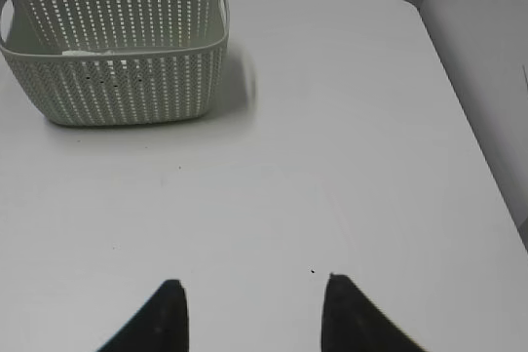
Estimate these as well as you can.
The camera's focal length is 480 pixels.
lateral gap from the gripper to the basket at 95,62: left 13.3 cm
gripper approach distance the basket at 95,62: 33.3 cm
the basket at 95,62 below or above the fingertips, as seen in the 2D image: above
